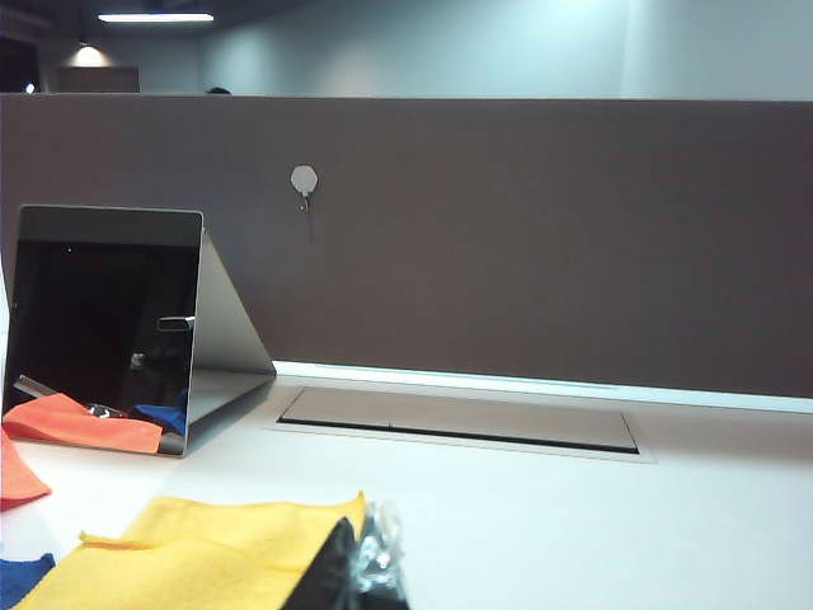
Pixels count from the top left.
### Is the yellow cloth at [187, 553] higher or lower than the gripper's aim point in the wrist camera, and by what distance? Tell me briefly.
Move 24.3 centimeters down.

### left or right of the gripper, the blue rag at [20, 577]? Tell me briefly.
Should be left.

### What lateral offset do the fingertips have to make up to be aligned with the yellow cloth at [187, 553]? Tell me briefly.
Looks like 13.7 centimeters to the left.

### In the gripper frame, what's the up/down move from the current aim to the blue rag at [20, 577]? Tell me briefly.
Should be 26.2 centimeters down.

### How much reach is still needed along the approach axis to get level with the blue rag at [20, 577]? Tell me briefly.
Still 15.6 centimeters.

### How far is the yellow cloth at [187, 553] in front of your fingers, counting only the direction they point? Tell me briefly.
I'd say 16.4 centimeters.

